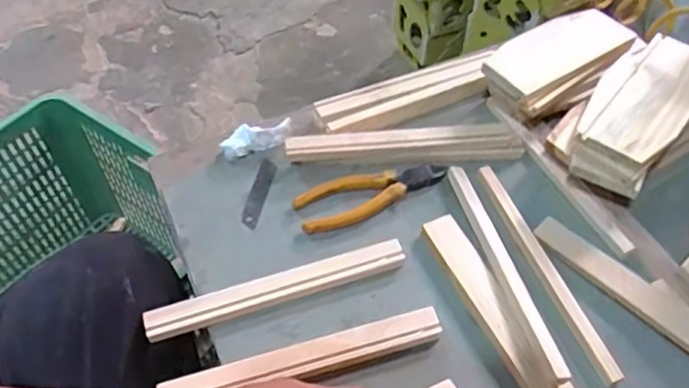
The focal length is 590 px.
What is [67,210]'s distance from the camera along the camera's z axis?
1062 mm

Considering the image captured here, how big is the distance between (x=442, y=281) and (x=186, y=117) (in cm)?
98.8

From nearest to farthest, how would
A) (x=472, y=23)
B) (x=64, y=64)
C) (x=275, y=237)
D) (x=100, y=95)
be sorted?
1. (x=275, y=237)
2. (x=472, y=23)
3. (x=100, y=95)
4. (x=64, y=64)

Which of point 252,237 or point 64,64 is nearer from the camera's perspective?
point 252,237

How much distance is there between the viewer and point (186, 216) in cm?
57.3

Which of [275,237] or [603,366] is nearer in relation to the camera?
[603,366]

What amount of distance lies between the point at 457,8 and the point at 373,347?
0.875 m

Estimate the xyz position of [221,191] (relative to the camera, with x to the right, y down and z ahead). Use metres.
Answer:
(-0.122, -0.003, 0.588)

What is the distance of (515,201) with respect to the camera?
0.566m

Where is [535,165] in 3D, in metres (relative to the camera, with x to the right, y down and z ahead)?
(0.193, -0.029, 0.601)

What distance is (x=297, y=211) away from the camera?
0.571 metres

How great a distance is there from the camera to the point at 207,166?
0.614 m

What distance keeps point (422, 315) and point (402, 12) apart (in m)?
0.952

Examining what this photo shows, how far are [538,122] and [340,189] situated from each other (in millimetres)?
225

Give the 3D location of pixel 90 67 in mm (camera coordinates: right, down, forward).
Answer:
(-650, -323, 1517)

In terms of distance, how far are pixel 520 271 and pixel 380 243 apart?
0.128 meters

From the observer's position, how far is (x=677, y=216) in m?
0.577

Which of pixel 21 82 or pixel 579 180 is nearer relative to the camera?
pixel 579 180

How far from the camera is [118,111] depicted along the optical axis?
132.4 cm

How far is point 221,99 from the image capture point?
4.483 ft

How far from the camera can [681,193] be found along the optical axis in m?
0.587

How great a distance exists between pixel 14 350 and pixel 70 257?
0.089m

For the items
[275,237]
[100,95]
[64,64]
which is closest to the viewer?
[275,237]
